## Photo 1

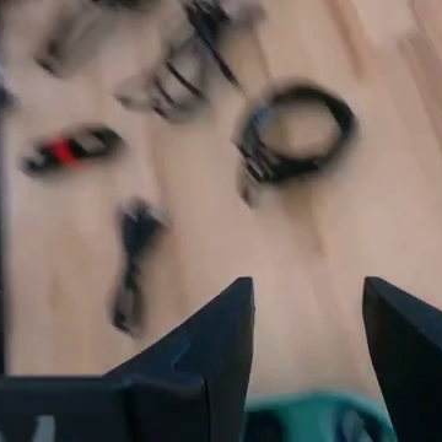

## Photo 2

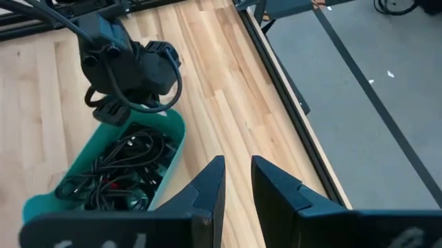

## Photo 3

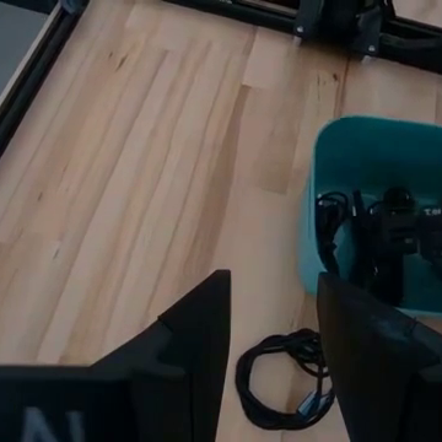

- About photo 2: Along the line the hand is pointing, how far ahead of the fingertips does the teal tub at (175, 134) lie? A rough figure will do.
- 360 mm.
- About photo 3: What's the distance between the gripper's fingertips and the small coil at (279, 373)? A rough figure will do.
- 332 mm.
